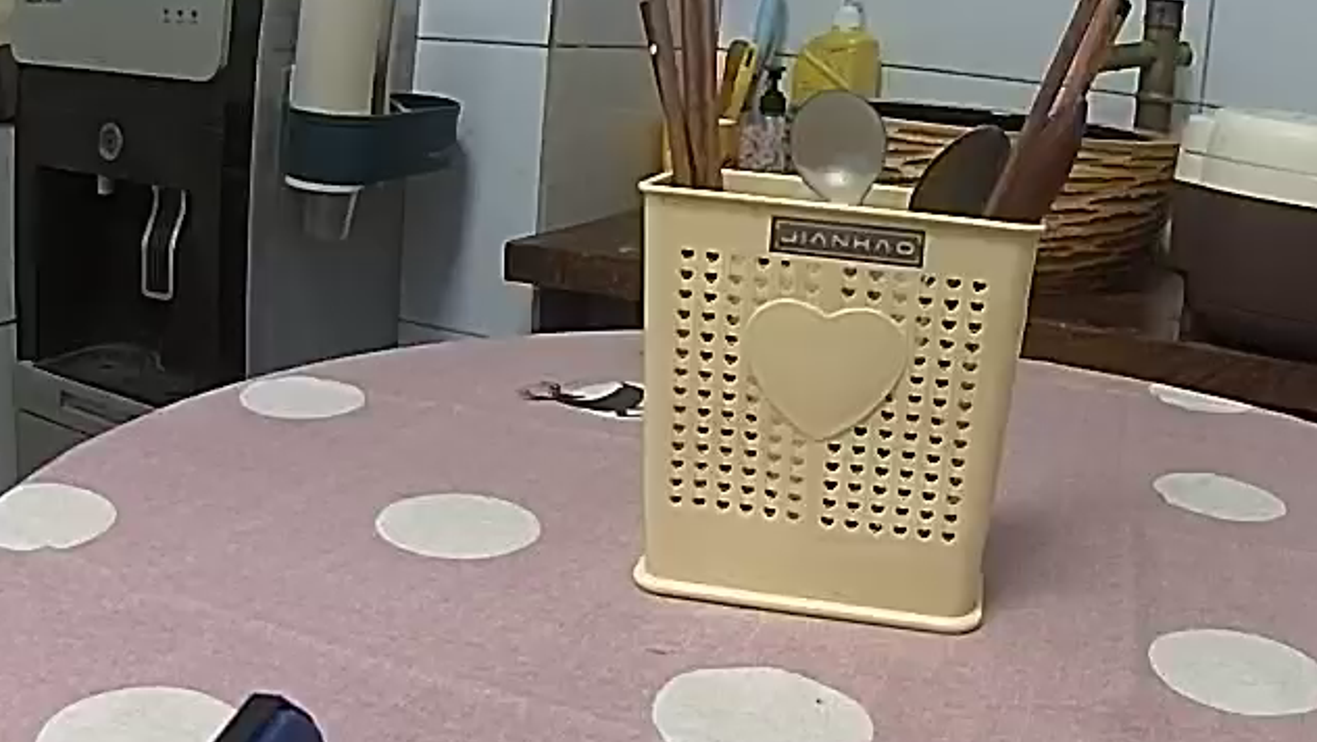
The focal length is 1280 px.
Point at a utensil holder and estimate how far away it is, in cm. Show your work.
Position in the image: (834, 357)
Endpoints: (644, 376), (1006, 421)
Apparent size = sqrt((1006 - 644)^2 + (421 - 376)^2) = 365 px
Real size ≈ 13.2 cm
Depth = focal length * real size / apparent size = 1280 * 13.2 / 365 = 46.3 cm
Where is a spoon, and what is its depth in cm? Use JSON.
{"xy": [834, 132], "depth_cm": 47.5}
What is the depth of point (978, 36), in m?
1.481
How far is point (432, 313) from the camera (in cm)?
130.7
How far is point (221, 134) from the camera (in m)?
1.007
